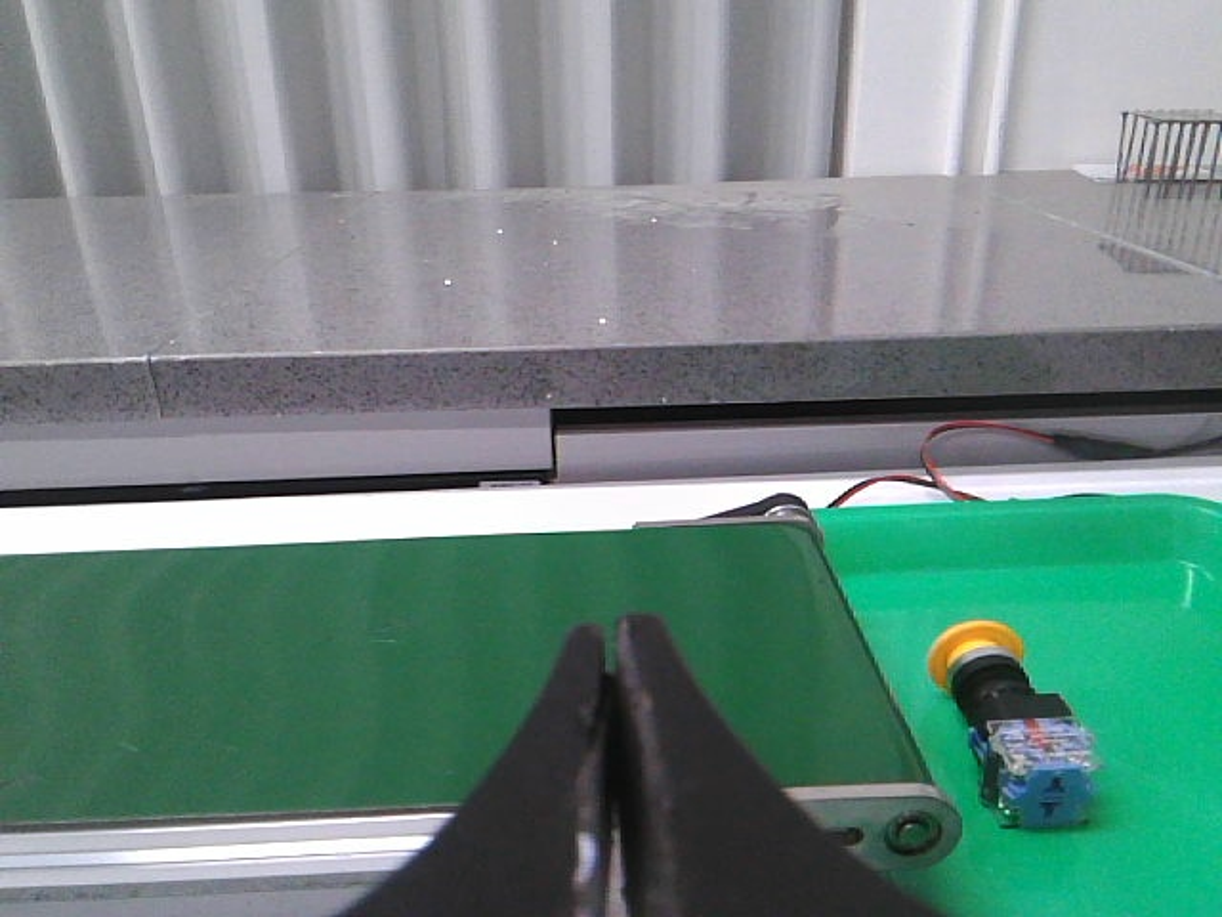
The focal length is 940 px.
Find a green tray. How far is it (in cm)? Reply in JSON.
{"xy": [1108, 572], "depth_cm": 47.7}
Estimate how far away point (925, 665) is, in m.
0.418
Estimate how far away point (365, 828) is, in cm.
26.1
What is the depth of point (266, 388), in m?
0.553
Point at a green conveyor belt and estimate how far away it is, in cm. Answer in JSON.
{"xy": [401, 671], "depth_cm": 31.8}
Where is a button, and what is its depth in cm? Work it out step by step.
Location: (1012, 719)
Opposite edges: (976, 622), (1061, 828)
Size in the image = √((1061 − 976)² + (828 − 622)²) = 223 px
True size ≈ 8.1 cm
Distance from the camera = focal length × true size / size in the image = 940 × 8.1 / 223 = 34.1 cm
